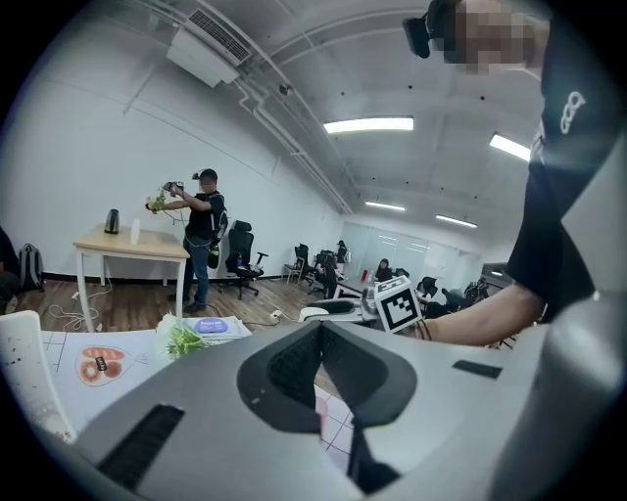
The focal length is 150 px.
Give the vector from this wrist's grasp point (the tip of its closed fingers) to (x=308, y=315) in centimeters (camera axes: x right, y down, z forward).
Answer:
(-2.3, 6.5, 14.0)

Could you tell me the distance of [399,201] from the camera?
16.188 feet

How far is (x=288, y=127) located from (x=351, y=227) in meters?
4.188

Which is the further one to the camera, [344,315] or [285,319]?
[285,319]

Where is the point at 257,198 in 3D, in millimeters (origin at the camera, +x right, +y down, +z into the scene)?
(-1129, -984, 2630)

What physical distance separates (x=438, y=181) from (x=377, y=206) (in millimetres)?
2440

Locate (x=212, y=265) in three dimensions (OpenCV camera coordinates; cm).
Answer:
(-132.3, 20.6, 164.8)

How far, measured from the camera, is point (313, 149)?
126.65 inches

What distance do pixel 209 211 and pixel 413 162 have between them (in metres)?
4.201

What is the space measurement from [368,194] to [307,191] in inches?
108.19

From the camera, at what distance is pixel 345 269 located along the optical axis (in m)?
5.616

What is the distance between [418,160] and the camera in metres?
2.767

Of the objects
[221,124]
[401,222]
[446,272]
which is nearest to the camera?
[221,124]

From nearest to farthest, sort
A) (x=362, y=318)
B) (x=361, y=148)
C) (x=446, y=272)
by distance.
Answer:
(x=362, y=318)
(x=361, y=148)
(x=446, y=272)

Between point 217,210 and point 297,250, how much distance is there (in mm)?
2491

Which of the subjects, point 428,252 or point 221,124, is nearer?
point 221,124

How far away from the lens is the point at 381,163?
11.332 ft

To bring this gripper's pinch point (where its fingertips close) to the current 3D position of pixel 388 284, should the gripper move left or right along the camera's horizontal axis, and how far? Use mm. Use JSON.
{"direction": "right", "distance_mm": 125}

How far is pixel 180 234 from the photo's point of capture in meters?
1.666

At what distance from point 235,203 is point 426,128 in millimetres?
3661

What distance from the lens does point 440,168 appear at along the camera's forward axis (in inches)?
104.38

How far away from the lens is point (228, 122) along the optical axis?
1696 mm

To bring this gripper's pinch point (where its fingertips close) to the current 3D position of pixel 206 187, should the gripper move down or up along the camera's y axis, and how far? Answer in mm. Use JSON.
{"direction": "up", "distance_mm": 748}

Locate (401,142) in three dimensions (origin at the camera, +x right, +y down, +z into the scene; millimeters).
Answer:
(1777, -2253, 2446)

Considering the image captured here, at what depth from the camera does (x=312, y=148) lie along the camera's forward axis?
10.408ft

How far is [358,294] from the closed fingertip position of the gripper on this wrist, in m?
1.774

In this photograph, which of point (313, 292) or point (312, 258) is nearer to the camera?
point (313, 292)
